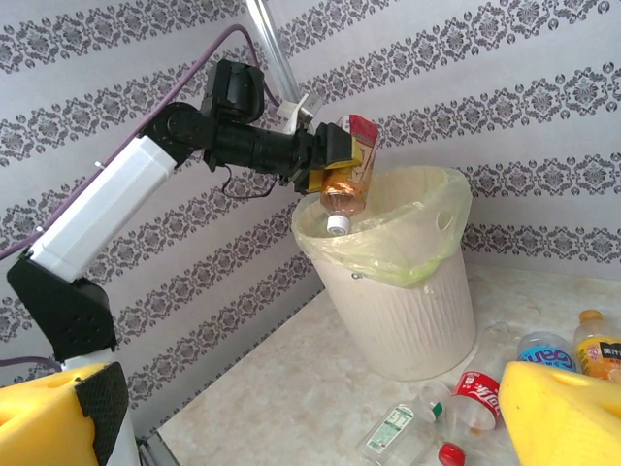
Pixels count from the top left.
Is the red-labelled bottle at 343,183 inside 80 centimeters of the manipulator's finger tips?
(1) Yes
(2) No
1
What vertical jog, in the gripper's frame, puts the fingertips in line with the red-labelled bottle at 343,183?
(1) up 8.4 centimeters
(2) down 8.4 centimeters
2
